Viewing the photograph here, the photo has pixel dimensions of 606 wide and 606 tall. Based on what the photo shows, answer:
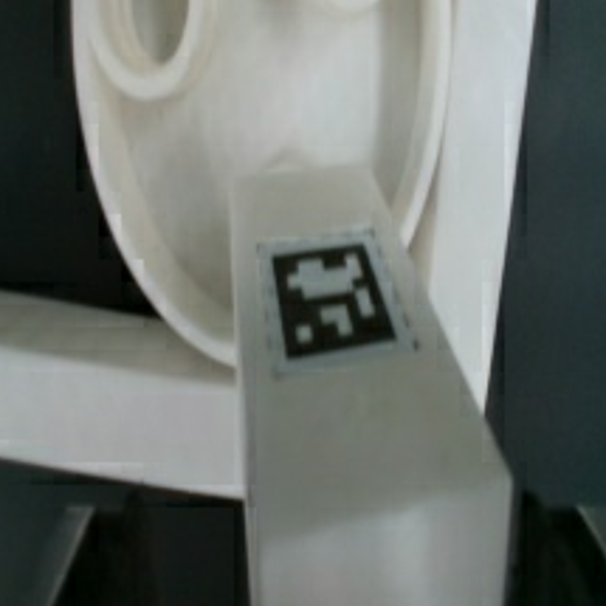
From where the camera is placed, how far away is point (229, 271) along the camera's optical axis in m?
0.149

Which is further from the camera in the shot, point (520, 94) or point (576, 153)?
point (576, 153)

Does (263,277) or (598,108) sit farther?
(598,108)

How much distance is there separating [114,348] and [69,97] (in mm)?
53

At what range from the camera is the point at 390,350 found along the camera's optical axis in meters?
0.077

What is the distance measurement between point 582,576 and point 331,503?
4.1cm

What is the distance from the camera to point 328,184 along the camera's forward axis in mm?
109

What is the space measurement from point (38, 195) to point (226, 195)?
68 mm

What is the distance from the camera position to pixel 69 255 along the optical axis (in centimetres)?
15.9

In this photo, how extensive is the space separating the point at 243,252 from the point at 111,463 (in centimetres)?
7.1

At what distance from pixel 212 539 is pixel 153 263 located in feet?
0.232

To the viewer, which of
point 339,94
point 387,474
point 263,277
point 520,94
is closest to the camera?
point 387,474

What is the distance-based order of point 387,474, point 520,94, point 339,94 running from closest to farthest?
point 387,474
point 520,94
point 339,94

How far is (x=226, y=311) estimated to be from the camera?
14.9 centimetres

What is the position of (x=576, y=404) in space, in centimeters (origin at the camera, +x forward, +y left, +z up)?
(16.4, -10.1, -2.1)

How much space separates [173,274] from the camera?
0.142m

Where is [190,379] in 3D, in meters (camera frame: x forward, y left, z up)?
(0.134, 0.034, -0.013)

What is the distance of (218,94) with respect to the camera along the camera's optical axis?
142 mm

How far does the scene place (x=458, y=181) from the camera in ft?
0.405

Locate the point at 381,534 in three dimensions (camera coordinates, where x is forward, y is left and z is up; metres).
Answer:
(0.060, -0.011, -0.018)

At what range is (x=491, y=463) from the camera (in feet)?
0.208

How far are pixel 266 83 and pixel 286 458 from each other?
0.305 feet
